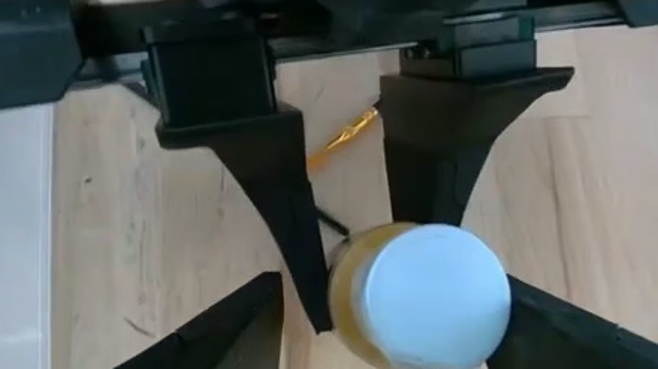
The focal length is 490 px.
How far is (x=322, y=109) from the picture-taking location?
8.31 inches

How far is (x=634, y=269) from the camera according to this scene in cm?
20.6

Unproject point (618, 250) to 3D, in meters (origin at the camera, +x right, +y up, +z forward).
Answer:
(0.126, -0.029, 0.207)

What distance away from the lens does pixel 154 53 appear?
0.097 metres

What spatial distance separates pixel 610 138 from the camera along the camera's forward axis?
0.716 feet

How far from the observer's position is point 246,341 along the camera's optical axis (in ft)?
0.247

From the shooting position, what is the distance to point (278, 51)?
0.379 feet

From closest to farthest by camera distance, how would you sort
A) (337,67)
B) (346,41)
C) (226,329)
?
(226,329) < (346,41) < (337,67)

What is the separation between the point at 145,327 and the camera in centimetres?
18.7

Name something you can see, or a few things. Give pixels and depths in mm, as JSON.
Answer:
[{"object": "pale cap", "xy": [425, 295], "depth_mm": 86}]

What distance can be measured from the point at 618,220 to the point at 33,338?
0.246 m

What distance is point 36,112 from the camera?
20.1 centimetres

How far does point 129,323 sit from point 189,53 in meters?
0.130

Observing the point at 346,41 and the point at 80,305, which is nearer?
the point at 346,41

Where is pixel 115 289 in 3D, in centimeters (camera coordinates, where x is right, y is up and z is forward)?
(-8.4, -4.1, 18.9)

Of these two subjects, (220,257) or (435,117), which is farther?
(220,257)

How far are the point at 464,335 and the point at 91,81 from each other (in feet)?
0.284
